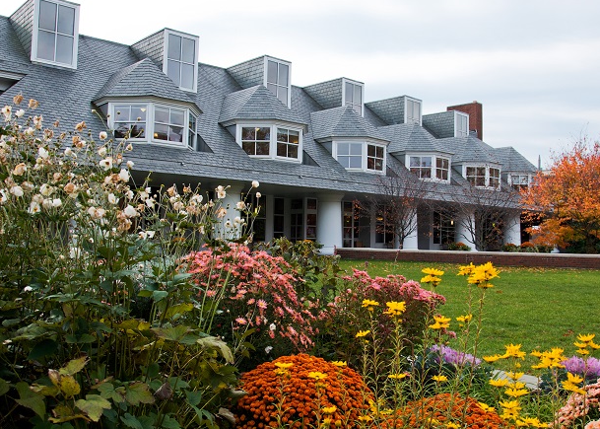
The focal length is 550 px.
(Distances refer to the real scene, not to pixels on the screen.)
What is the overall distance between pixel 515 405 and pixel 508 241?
114 feet

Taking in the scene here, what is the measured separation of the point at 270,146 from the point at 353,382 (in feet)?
68.3

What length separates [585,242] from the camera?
26.3 metres

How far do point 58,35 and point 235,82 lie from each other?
949 centimetres

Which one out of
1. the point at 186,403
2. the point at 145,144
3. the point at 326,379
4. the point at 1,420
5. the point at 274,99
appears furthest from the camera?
the point at 274,99

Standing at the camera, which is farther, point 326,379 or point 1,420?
point 326,379

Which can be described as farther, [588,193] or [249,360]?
[588,193]

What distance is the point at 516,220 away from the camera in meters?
34.1

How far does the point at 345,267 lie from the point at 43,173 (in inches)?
534

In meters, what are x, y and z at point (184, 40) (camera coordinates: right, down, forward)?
(-5.12, -7.71, 24.81)

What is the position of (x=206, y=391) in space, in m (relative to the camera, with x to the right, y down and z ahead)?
(-0.58, 1.10, 3.44)

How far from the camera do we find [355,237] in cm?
3145

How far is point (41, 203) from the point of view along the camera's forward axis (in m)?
2.66

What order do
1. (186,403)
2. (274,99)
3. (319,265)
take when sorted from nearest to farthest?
(186,403) → (319,265) → (274,99)

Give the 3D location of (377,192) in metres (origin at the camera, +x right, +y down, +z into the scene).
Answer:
(3.71, -1.03, 26.30)

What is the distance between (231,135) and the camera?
24.7m

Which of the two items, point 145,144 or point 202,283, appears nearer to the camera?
point 202,283

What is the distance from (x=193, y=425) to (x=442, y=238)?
1322 inches

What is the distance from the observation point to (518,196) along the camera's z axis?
30409mm

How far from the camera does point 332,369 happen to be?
3.75 meters

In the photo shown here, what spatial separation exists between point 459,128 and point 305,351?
3652 cm

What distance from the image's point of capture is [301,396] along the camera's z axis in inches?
132

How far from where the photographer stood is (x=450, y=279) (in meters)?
14.8
